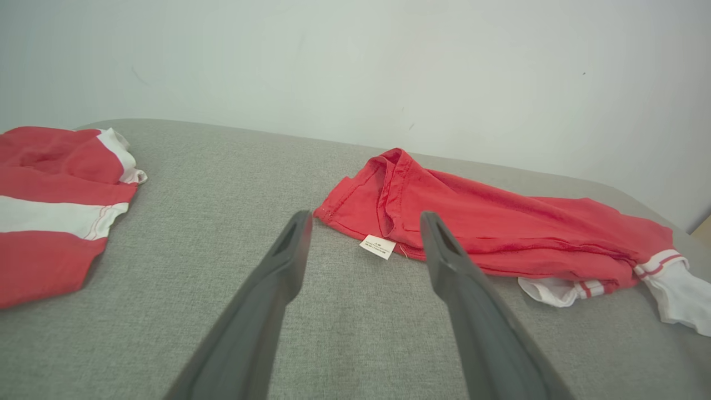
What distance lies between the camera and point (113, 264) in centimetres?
18.8

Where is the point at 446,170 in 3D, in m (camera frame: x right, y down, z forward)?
(0.143, -0.067, 0.431)

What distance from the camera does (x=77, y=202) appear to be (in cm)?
21.5

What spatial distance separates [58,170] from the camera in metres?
0.24

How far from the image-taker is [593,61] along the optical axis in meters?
0.62

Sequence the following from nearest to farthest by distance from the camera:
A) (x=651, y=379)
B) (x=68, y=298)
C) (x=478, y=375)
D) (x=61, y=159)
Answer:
(x=478, y=375)
(x=68, y=298)
(x=651, y=379)
(x=61, y=159)

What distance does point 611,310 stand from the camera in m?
0.24

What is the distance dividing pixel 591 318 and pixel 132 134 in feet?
1.86

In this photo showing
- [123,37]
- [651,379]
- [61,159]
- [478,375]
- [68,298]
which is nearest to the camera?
[478,375]

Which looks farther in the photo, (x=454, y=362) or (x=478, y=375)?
(x=454, y=362)

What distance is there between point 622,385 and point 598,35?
752mm

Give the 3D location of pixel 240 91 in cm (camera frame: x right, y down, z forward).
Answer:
(-25.1, -25.8, 57.1)

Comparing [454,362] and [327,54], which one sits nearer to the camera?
[454,362]

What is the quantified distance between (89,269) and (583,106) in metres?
0.97

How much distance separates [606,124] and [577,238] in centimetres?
68.8

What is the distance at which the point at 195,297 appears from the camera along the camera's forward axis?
7.15 inches

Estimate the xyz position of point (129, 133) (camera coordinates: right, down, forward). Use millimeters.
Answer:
(-312, -107, 356)

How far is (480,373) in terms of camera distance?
0.06m

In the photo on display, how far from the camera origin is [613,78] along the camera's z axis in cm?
64.3

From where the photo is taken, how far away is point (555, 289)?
0.23m

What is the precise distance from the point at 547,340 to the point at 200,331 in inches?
10.01

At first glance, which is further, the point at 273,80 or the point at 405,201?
the point at 273,80

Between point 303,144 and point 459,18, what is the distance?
1.418 ft
